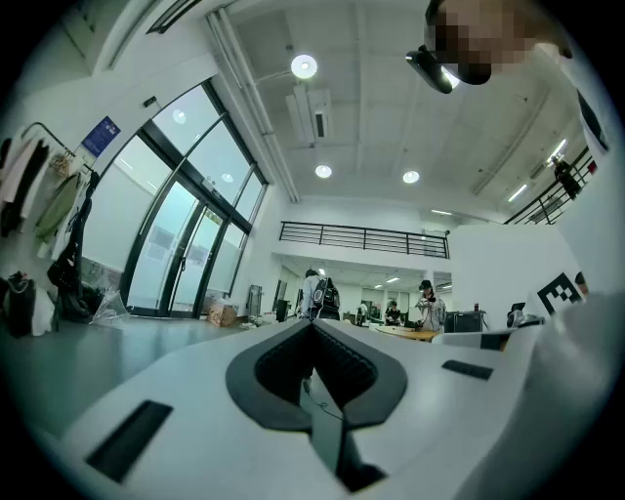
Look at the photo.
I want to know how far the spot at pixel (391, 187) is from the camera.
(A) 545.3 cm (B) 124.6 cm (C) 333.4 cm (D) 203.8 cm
(A)
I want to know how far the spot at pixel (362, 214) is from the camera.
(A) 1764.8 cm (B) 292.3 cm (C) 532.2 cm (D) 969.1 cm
(C)
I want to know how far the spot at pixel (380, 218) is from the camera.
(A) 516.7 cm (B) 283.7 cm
(A)
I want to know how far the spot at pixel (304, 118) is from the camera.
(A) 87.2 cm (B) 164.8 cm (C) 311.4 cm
(C)
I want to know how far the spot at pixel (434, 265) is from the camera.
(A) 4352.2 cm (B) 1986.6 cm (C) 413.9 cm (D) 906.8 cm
(C)
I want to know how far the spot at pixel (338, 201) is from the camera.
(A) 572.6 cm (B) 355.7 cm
(A)
